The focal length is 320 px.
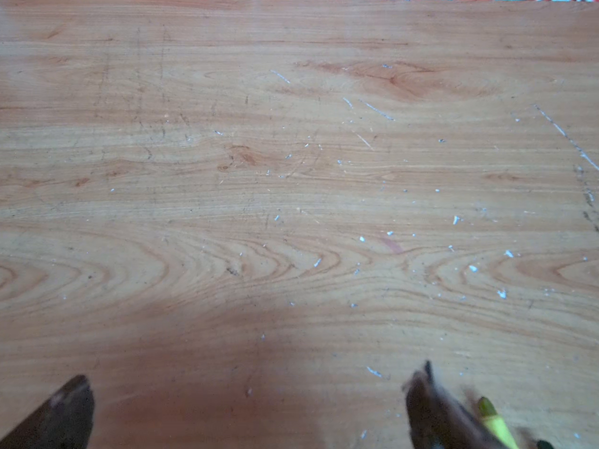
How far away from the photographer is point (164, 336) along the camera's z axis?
0.158 meters

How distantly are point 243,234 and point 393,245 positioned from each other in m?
0.092

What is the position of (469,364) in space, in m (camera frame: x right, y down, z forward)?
(0.082, 0.065, 0.179)

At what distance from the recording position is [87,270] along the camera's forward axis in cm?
16.8

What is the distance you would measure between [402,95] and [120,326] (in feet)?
0.905

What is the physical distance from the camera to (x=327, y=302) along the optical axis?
0.183 m

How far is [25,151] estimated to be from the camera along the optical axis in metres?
0.204

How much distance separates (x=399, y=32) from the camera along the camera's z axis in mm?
353

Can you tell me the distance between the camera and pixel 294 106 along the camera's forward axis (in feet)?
0.883

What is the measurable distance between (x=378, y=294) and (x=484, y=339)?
0.055 metres

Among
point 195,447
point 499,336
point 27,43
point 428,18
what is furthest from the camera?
point 428,18

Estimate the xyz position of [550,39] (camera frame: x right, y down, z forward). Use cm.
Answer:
(25.8, -18.3, 37.8)

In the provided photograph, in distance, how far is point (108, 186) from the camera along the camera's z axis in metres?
0.199

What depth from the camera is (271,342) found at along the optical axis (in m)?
0.167

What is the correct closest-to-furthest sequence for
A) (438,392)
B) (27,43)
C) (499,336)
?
(438,392) < (499,336) < (27,43)

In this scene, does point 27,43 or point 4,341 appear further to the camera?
point 27,43

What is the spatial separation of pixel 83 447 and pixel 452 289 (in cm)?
18.8

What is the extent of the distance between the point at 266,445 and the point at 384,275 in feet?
0.342

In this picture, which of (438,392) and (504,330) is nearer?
(438,392)

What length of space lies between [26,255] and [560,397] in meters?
0.288

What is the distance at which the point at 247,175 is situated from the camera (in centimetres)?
22.3

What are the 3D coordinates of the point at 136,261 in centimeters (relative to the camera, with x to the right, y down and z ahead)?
(-9.6, 2.0, 17.5)

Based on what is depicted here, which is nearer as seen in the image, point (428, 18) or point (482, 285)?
point (482, 285)
